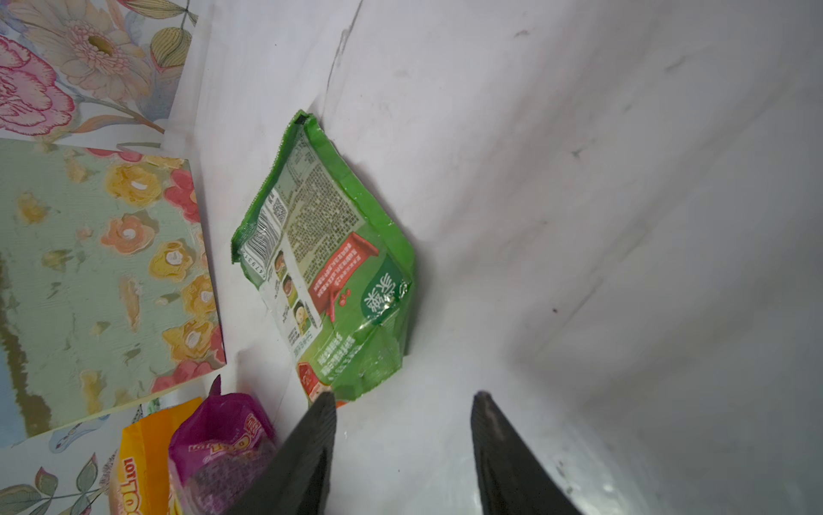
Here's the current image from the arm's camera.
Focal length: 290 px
> Sweeping right in the camera image, does the gripper travel away from or toward the orange-yellow packet at <138, 492>?
Away from.
> Taking image rows numbered from the bottom, is the row of the purple-red packet at <221, 447> minus the row of the green packet at <324, 254> negative or positive?
Negative.
> If my eyes are on the orange-yellow packet at <138, 492> and I'm where the camera is, should I glance right or left to spot the green packet at <324, 254>?
Right.
> Ignoring the half of the frame that the purple-red packet at <221, 447> is in, which half remains to look at, right or left?
Right.
> Which of the purple-red packet at <221, 447> or the green packet at <324, 254> would a wiper moving downward from the image's top border reach sooner?
The green packet.
